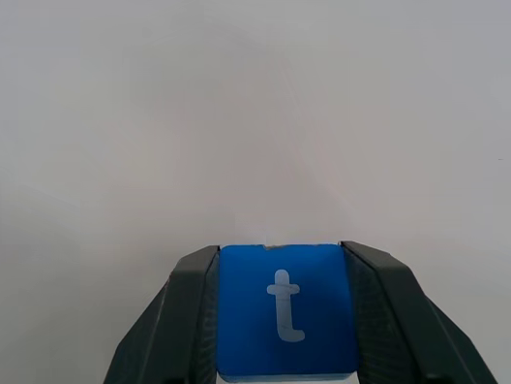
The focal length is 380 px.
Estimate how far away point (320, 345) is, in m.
0.085
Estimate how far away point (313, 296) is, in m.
0.092
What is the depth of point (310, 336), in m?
0.086
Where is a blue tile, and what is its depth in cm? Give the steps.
Location: (262, 342)
Opposite edges: (286, 247), (287, 378)
Span in the image = √((287 - 286)² + (378 - 247)²) = 131 px
Actual span ≈ 3.2 cm
Depth = focal length · actual span / span in the image = 380 · 3.2 / 131 = 9.3 cm
